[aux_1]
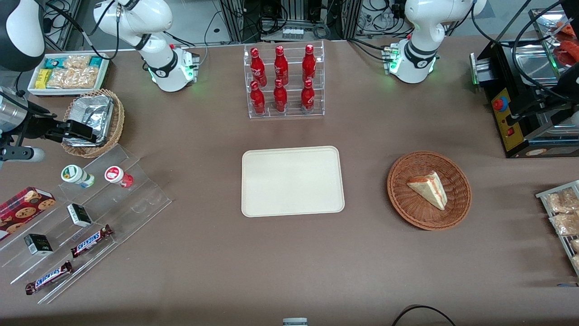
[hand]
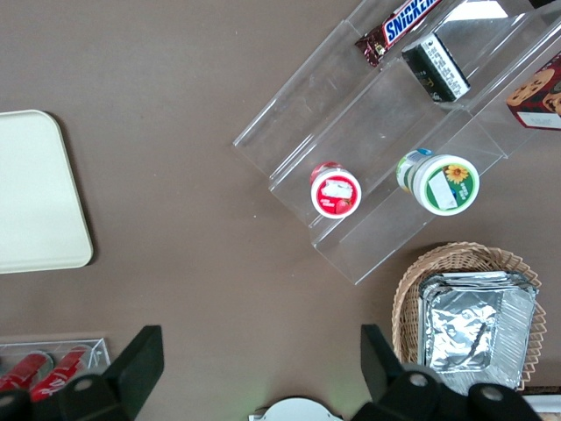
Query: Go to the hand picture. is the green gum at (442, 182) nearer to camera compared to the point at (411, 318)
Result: yes
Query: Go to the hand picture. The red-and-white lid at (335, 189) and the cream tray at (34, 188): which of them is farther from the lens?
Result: the cream tray
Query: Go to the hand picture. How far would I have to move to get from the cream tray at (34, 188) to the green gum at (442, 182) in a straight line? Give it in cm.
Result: roughly 61.2 centimeters
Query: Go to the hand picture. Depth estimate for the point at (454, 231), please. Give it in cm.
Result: roughly 55.5 centimeters
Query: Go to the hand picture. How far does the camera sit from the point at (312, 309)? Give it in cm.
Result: roughly 60.6 centimeters
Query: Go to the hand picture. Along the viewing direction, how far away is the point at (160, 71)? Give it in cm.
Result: roughly 49.9 centimeters
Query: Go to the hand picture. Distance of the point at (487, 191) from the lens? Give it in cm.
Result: roughly 53.4 centimeters
